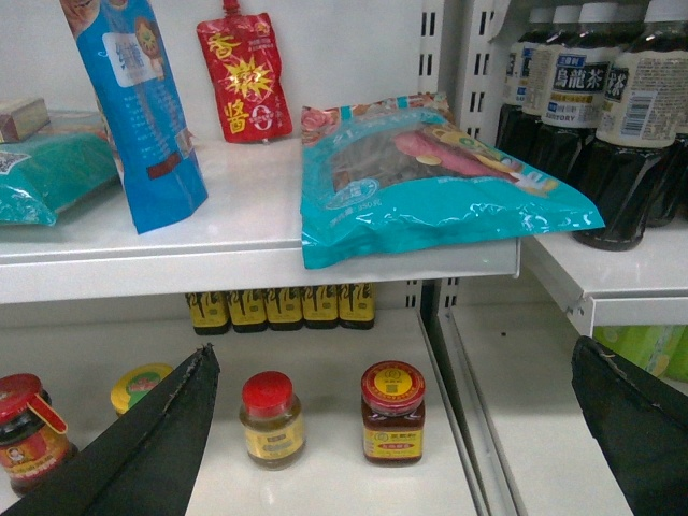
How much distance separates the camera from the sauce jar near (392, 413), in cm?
45.4 cm, roughly.
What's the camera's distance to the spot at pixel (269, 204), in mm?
Somewhere near 391 mm.
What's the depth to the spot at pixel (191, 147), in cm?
It's about 40.0 cm away.
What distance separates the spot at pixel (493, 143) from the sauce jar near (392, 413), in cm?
Approximately 42.2 cm.
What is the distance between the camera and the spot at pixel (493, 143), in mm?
Its depth is about 643 mm.
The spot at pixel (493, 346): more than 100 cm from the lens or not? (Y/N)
N
